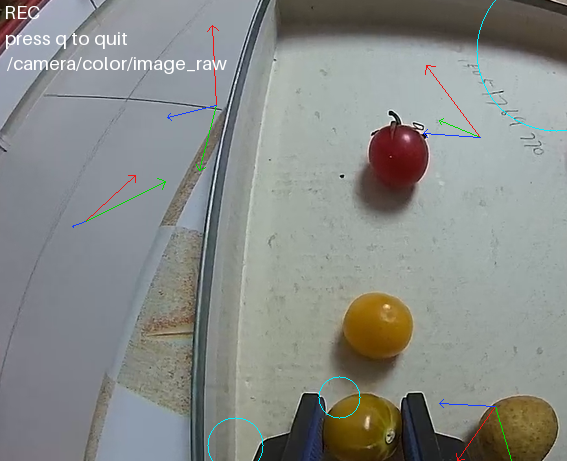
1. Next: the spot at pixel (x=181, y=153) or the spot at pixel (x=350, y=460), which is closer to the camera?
The spot at pixel (x=350, y=460).
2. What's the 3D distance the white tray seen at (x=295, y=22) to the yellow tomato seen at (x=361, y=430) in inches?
7.6 inches.
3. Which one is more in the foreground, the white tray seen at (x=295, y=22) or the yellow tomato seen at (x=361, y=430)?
The yellow tomato.
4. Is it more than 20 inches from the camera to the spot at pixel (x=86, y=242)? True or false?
True.
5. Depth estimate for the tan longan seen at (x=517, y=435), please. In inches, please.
3.4 inches.
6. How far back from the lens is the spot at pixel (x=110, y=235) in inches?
33.9 inches.
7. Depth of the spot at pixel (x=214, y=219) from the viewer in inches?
4.7 inches.
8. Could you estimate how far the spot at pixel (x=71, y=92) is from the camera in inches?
43.9 inches.
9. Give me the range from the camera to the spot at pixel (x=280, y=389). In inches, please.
4.9 inches.
